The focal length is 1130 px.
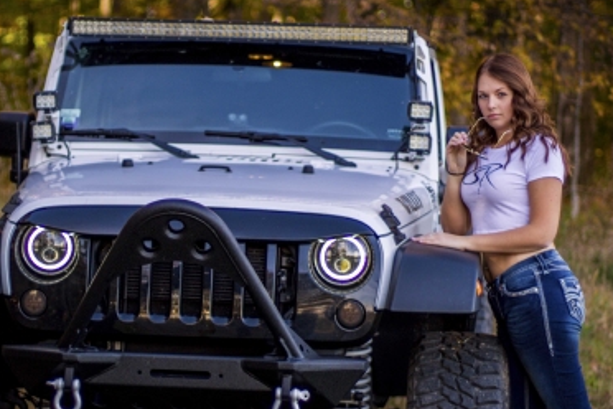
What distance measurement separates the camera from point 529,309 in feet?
12.1

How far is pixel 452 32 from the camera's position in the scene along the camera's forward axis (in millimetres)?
11323

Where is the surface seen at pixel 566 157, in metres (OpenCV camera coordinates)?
(0.88, -0.16, 3.89)

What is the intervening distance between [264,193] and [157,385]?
2.37 feet

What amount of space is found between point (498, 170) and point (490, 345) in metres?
0.62

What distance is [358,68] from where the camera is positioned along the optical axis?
480 centimetres

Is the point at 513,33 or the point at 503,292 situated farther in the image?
the point at 513,33

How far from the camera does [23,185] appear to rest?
403 centimetres

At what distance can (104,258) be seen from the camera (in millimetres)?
3233

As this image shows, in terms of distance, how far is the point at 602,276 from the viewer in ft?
30.4

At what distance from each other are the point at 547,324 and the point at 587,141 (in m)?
20.8

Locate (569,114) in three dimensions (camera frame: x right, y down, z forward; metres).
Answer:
(4.11, -1.40, 17.94)

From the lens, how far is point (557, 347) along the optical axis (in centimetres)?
366

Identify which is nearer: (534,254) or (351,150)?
(534,254)

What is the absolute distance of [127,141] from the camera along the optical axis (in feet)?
14.5

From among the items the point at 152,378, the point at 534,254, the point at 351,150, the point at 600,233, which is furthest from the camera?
the point at 600,233

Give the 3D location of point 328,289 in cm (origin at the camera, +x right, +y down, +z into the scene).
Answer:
(7, 25, 336)

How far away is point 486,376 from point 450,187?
2.72 feet

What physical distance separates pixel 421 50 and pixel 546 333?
67.1 inches

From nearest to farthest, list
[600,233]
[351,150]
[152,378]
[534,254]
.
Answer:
[152,378], [534,254], [351,150], [600,233]

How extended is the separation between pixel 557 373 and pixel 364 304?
77 cm

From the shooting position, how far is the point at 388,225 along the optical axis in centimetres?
349

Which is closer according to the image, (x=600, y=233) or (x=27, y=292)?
(x=27, y=292)
